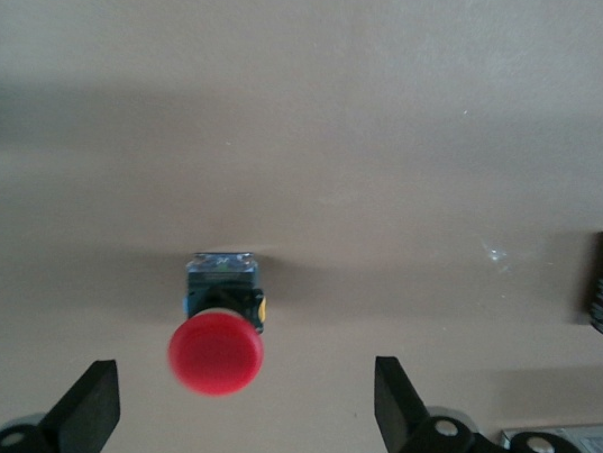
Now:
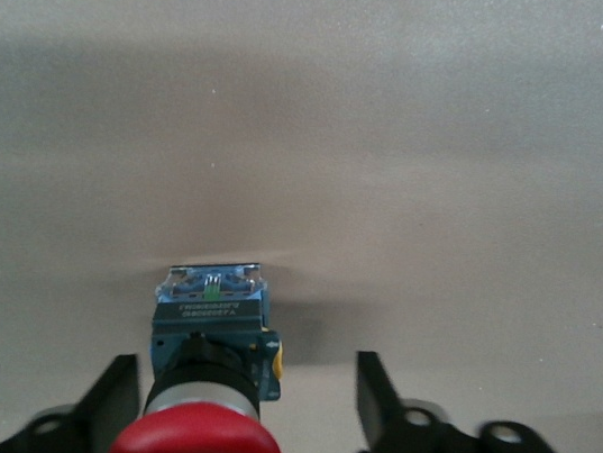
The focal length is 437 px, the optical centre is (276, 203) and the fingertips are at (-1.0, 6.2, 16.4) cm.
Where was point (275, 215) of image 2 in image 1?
[263, 221]
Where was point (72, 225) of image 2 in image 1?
[127, 221]
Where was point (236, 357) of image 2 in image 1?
[237, 303]
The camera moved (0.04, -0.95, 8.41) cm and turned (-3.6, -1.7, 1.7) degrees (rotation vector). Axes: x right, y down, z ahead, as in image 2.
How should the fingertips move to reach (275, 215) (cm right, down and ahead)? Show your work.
In image 1: (263, 221)
Lens distortion: small
With the camera's turn undone = (263, 221) rotated by (3.6, 1.7, -1.7) degrees = (276, 194)
Parallax in y = 194 - 215 = -21 px
Pixels from centre = 194 - 203 = -9 px
Depth = (focal length * move down - pixels from centre * move ahead) / parallax = (437 * (-0.95) - (-9) * 8.41) / (-21) = (-415.15 - (-75.69)) / (-21) = -339.46 / (-21) = 16.2 cm
Right of the camera = (x - centre x) * depth / focal length = (275 - 276) * 16.2 / 437 = 0.0 cm
Down from the camera = (y - centre y) * depth / focal length = (215 - 203) * 16.2 / 437 = 0.4 cm
From the fingertips = (right, down, depth) - fingertips = (0.0, 0.4, 16.2) - (-1.0, 6.2, 16.4) = (1.0, -5.8, -0.2) cm
Would the fingertips close on that exact spot? no
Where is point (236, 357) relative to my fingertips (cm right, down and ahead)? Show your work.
In image 1: (237, 303)
Lens distortion: small
With the camera's turn undone = (237, 303) rotated by (3.6, 1.7, -1.7) degrees = (253, 275)
Parallax in y = 275 - 357 = -82 px
Pixels from centre = 275 - 203 = 72 px
Depth = (focal length * move down - pixels from centre * move ahead) / parallax = (437 * (-0.95) - 72 * 8.41) / (-82) = (-415.15 - 605.52) / (-82) = -1020.67 / (-82) = 12.4 cm
Right of the camera = (x - centre x) * depth / focal length = (236 - 276) * 12.4 / 437 = -1.1 cm
Down from the camera = (y - centre y) * depth / focal length = (357 - 203) * 12.4 / 437 = 4.4 cm
From the fingertips = (right, down, depth) - fingertips = (-1.1, 4.4, 12.4) - (-1.0, 6.2, 16.4) = (-0.1, -1.8, -4.0) cm
Would the fingertips close on that exact spot? no
